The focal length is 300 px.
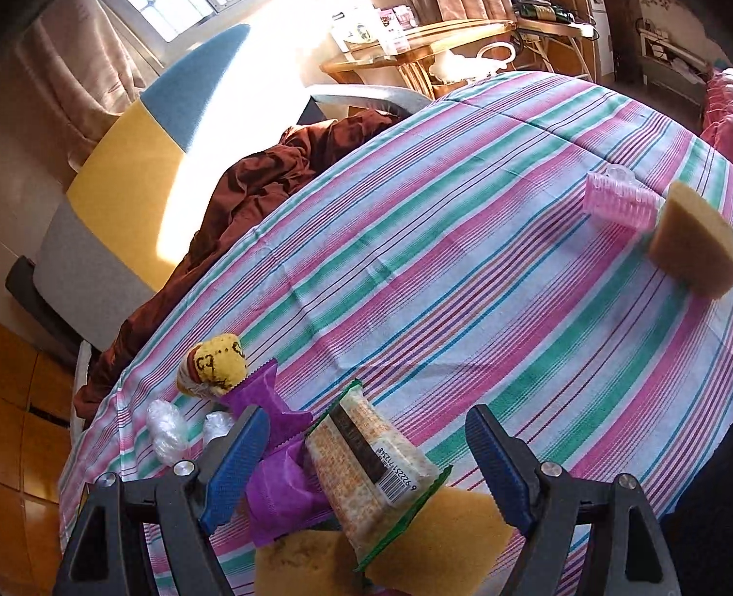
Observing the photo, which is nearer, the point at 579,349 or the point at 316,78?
the point at 579,349

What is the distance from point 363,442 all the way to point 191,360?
0.16 meters

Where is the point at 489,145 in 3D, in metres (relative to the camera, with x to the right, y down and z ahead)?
(0.131, -0.167, 0.273)

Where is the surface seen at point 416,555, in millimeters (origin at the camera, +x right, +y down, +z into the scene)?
(23, 113, 94)

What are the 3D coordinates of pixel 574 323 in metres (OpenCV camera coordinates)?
(0.130, 0.013, 0.153)

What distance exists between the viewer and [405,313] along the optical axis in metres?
0.21

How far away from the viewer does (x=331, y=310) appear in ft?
0.79

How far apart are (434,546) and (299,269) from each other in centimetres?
25.1

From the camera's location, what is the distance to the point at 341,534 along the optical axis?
4.73 inches

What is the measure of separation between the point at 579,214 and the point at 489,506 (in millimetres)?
220

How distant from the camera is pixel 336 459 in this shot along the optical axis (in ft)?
0.46

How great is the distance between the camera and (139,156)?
1.923ft

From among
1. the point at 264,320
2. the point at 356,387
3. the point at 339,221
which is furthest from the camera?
the point at 339,221

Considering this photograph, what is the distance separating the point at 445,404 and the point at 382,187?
0.737 feet

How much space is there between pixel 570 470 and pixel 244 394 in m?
0.21

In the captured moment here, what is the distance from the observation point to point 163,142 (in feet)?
1.98

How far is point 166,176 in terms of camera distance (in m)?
0.66

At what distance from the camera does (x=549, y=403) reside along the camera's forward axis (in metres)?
0.14

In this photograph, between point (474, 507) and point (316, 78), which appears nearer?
point (474, 507)

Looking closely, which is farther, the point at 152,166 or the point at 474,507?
the point at 152,166

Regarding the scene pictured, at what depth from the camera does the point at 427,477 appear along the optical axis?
0.331ft

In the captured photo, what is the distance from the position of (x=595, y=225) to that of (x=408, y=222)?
0.533 feet

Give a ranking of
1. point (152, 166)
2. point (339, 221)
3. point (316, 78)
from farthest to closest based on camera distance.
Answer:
point (316, 78) → point (152, 166) → point (339, 221)
